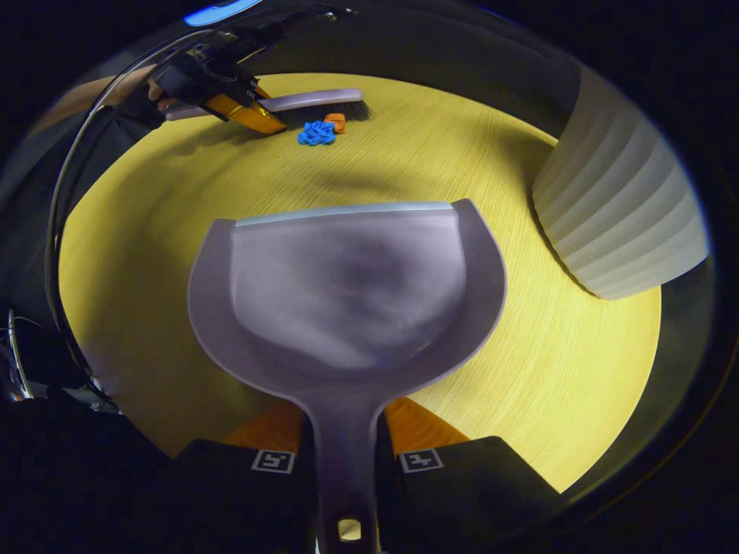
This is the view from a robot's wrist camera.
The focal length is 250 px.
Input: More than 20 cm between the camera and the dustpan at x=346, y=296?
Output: No
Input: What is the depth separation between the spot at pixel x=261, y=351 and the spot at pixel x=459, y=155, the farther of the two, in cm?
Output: 10.1 cm
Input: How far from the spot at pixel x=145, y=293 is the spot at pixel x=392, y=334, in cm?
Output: 26.0 cm
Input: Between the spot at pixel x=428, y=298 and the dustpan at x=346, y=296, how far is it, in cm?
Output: 5.6 cm
